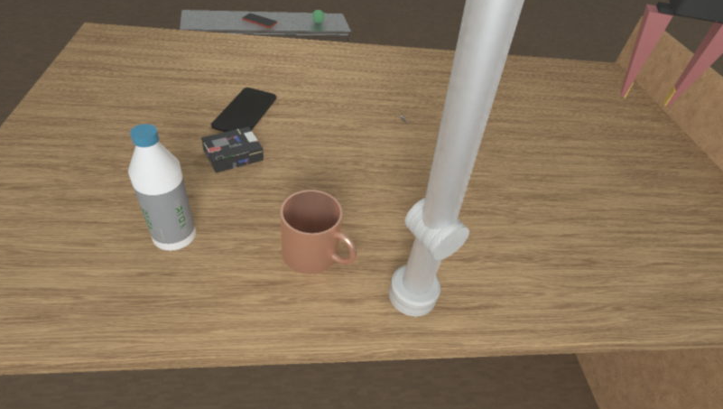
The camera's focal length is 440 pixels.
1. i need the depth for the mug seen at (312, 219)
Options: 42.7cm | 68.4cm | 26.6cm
68.4cm
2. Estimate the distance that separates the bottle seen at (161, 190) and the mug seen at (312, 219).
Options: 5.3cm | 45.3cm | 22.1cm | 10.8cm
22.1cm
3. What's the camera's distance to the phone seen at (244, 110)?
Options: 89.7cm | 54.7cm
89.7cm
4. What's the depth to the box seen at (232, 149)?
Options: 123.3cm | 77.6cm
77.6cm
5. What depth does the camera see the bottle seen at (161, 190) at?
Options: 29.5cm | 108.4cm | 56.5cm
56.5cm
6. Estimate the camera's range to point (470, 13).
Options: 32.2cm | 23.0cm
32.2cm
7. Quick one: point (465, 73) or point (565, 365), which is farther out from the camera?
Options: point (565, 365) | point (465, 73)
point (565, 365)
